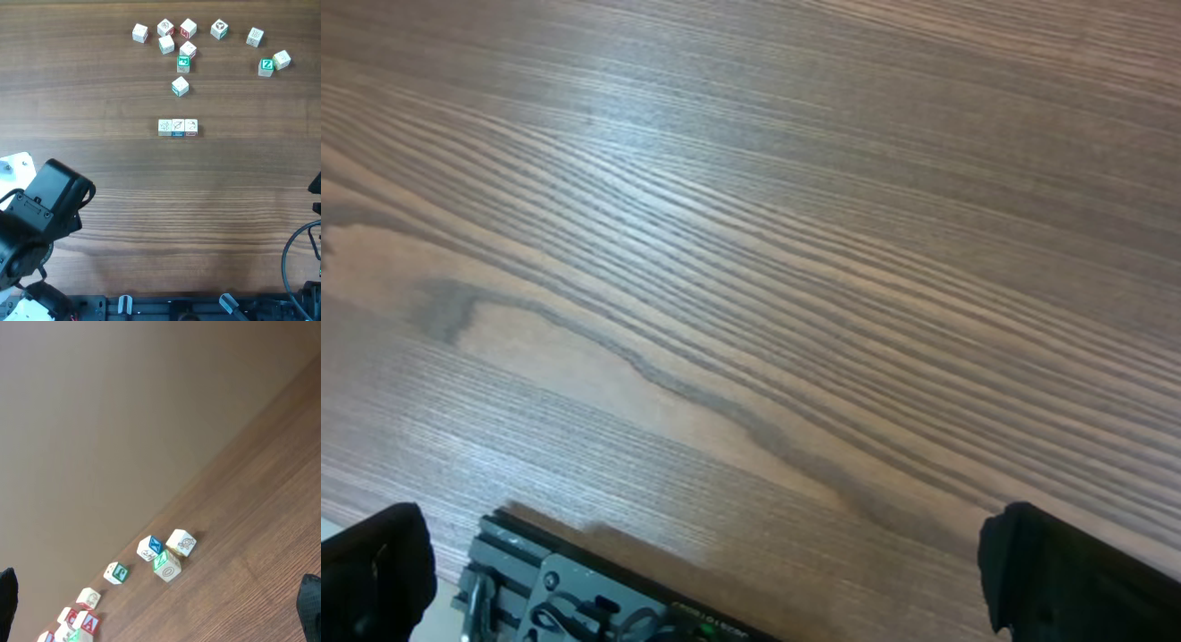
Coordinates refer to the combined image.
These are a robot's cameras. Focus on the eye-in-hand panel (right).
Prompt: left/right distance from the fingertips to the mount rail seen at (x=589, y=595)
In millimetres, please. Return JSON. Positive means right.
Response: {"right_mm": -73}

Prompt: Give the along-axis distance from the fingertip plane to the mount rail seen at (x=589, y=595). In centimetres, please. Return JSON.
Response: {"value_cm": 16.3}

